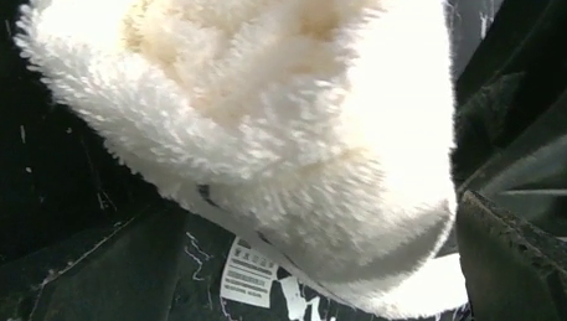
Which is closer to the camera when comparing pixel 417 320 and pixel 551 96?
pixel 551 96

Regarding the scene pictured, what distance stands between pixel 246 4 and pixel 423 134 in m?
0.041

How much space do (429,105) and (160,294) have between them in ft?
0.251

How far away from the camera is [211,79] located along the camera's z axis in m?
0.095

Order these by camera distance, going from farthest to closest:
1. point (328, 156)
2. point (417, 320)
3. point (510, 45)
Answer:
point (417, 320)
point (510, 45)
point (328, 156)

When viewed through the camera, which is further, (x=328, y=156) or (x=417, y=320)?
(x=417, y=320)

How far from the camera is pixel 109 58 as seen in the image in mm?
95

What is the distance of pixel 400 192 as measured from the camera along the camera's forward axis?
99 millimetres

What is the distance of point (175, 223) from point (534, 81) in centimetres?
14.8

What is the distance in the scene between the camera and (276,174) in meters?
0.087

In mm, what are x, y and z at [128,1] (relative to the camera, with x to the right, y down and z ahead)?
(-30, -31, 104)

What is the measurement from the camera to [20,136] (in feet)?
0.397

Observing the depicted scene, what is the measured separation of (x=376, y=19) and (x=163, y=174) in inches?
1.82

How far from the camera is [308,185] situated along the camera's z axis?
0.089 m

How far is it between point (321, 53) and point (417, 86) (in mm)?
18

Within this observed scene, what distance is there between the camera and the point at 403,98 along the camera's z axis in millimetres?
87

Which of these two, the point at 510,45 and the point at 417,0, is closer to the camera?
the point at 417,0

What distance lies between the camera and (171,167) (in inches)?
3.69

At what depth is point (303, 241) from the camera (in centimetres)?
10.3

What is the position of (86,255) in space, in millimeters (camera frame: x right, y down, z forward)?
(-35, 17, 101)

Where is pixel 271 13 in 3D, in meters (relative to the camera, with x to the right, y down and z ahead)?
(-0.002, -0.027, 0.098)

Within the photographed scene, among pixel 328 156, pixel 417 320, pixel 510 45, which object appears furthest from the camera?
pixel 417 320
